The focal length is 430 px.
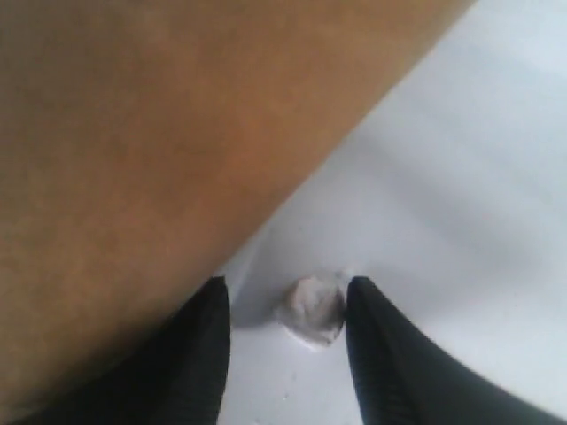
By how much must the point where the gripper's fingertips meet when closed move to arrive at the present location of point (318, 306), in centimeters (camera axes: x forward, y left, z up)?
(0.8, -0.9, -0.2)

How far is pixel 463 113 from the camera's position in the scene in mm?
145

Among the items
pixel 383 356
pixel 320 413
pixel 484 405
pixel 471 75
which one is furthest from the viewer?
pixel 471 75

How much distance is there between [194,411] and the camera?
80 millimetres

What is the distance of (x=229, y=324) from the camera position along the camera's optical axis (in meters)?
0.12

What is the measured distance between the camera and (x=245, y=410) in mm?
122

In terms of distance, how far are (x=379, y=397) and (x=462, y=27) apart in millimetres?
127

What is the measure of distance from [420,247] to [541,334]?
3.9 centimetres

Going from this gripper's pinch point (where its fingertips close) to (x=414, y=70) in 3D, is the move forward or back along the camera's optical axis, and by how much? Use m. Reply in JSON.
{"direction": "forward", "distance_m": 0.031}

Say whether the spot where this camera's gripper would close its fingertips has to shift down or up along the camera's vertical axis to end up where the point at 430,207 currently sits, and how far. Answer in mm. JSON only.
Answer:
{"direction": "up", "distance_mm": 27}

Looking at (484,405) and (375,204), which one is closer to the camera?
(484,405)

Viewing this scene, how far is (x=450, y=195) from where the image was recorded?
0.14 meters

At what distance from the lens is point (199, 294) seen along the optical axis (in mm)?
104

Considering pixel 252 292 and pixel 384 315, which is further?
pixel 252 292

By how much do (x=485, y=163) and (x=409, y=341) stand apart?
0.08 meters

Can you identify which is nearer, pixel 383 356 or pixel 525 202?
pixel 383 356

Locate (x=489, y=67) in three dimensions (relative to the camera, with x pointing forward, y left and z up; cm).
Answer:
(14.9, -7.0, 4.2)

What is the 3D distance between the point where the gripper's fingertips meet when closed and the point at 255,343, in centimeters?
1.7

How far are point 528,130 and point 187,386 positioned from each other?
127 mm

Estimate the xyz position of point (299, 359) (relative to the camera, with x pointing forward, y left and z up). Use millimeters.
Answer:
(125, -5, -48)

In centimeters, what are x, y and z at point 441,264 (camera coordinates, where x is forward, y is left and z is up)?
(13.1, -4.7, -2.1)

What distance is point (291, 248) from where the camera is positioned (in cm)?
13.5

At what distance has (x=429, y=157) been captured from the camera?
5.55 inches

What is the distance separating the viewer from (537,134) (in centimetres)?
14.0

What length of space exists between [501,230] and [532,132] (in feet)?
0.11

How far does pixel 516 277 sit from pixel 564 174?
0.120 ft

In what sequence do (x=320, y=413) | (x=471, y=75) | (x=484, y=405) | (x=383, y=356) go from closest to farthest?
(x=484, y=405)
(x=383, y=356)
(x=320, y=413)
(x=471, y=75)
